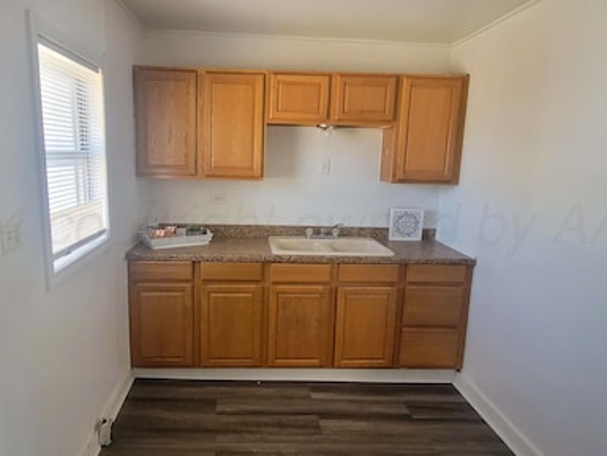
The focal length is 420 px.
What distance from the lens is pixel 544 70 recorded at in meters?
2.26

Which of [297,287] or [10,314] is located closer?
[10,314]

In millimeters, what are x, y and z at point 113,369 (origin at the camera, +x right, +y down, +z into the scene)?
(-1170, 865, 2451)

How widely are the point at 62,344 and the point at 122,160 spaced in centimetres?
124

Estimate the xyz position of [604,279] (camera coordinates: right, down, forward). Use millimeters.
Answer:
(1256, 217, 1898)

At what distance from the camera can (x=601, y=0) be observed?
1.93 meters

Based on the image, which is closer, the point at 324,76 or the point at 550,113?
the point at 550,113

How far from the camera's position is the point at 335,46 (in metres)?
3.19

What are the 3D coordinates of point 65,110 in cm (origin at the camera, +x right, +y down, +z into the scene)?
(-108, -53, 179)

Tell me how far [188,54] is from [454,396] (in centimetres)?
306

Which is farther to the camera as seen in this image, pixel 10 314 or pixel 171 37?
pixel 171 37

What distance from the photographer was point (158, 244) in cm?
283

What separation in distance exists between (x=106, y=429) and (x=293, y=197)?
204 cm

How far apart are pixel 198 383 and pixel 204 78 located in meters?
2.11

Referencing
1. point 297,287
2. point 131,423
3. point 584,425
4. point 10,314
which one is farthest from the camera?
point 297,287

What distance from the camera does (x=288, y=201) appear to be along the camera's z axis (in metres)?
3.36

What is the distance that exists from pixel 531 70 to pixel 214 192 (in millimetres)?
2184

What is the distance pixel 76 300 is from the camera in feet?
6.20

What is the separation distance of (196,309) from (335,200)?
140 centimetres

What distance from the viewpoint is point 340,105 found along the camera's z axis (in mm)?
2963

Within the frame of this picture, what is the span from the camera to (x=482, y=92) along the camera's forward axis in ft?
9.40

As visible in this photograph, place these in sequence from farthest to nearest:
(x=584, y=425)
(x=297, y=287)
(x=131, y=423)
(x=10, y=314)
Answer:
(x=297, y=287)
(x=131, y=423)
(x=584, y=425)
(x=10, y=314)

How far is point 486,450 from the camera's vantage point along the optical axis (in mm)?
2440
